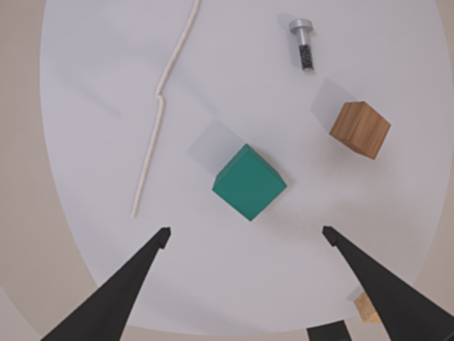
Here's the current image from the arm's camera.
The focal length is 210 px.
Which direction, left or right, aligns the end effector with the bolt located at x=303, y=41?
From what I can see, right.

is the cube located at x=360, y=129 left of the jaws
nope

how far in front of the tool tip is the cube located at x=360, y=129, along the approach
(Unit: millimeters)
Approx. 61 mm.

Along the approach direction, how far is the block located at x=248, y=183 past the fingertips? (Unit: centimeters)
About 6.0 cm.

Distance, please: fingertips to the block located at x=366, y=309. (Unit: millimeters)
Approximately 299 mm.

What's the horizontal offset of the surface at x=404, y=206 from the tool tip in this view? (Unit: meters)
Best guess: 0.229 m to the right.

